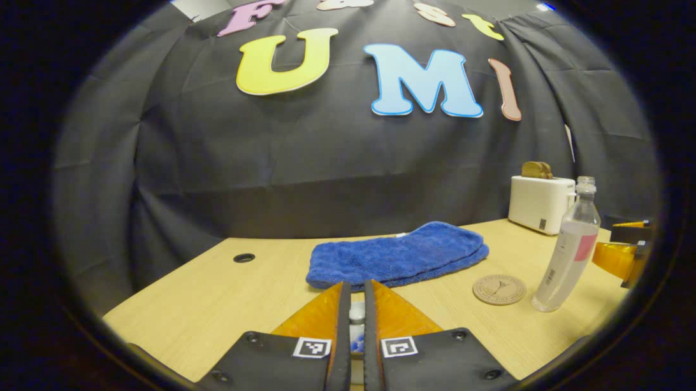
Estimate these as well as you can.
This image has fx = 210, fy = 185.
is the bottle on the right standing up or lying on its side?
it's standing upright.

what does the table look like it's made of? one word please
wood

For this image, determine the depth of the folded blue towel at x=398, y=255. (Unit: millimeters)
Approx. 367mm

Distance of the round coaster at x=499, y=290 from the lens, in millimeters?
Approx. 228mm

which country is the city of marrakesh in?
morocco

Depth reading at the point at x=424, y=309, in millimeters?
Approx. 239mm

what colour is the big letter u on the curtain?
the letter u is yellow.

